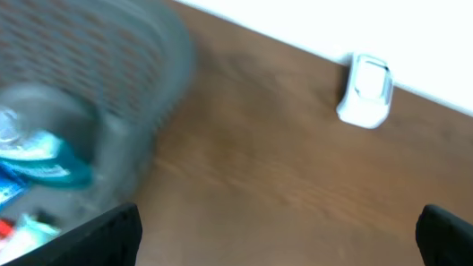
<question>Where is the translucent teal bottle at column 25, row 148 left-right relative to the gripper fingers, and how far, in m?</question>
<answer>Left 0.232 m.</answer>
<question>How far ahead of the fingertips is the translucent teal bottle at column 25, row 148, measured along the gripper's pointing direction, in m?</question>
<answer>About 0.154 m.</answer>
